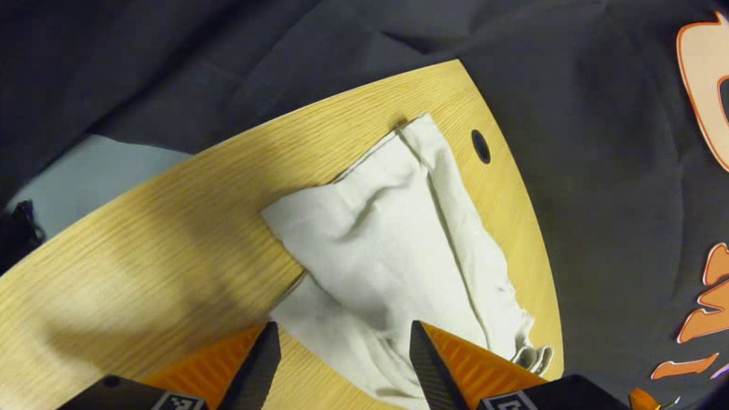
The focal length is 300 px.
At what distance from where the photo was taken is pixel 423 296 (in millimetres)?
220

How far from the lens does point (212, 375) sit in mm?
77

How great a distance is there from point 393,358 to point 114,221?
18.3cm

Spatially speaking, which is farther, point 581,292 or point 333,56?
point 581,292

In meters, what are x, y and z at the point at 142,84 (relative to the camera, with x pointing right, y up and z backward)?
(-0.401, 0.253, -0.391)

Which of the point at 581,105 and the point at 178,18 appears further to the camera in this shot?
the point at 581,105

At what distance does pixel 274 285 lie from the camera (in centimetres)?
13.9

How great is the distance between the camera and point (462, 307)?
0.848ft

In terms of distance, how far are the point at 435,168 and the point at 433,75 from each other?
0.207m

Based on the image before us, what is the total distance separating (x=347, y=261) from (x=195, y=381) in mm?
115

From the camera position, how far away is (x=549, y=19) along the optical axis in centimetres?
32.8

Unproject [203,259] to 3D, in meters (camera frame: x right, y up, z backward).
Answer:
(-0.071, -0.028, -0.117)

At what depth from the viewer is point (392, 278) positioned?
7.83 inches

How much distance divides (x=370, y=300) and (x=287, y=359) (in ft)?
0.218

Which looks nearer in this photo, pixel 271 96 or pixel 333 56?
pixel 333 56

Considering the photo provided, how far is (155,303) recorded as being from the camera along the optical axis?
9.5 centimetres

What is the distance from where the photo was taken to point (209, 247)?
121mm
